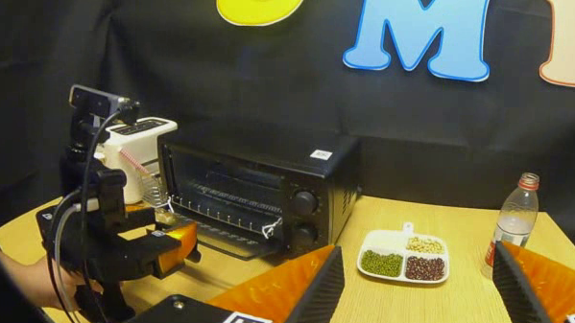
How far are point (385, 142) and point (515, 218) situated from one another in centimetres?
36.9

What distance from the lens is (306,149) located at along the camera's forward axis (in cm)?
55.8

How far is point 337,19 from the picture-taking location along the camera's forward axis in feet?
2.137

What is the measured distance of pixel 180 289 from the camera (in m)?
0.440

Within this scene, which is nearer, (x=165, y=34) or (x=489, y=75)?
(x=489, y=75)

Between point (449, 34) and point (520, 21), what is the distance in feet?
0.595

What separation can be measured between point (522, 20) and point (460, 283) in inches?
25.71

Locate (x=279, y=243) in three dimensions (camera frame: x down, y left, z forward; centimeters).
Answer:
(15.6, 2.2, 51.1)

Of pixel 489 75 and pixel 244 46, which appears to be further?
pixel 244 46

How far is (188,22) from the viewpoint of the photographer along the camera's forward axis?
0.823m

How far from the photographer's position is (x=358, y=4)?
621 millimetres

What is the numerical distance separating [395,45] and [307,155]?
1.159 ft

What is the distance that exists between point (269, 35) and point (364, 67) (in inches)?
10.68

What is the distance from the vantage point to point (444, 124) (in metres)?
0.608

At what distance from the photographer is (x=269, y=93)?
0.767 meters

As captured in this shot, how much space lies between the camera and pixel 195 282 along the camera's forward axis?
18.15 inches

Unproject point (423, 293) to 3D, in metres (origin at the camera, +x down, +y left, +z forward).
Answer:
(0.240, -0.185, 0.405)

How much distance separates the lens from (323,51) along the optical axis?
2.243 feet

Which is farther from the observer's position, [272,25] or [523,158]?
[272,25]

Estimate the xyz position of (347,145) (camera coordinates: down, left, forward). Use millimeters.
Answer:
(-36, -119, 597)

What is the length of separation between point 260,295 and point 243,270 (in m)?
0.411
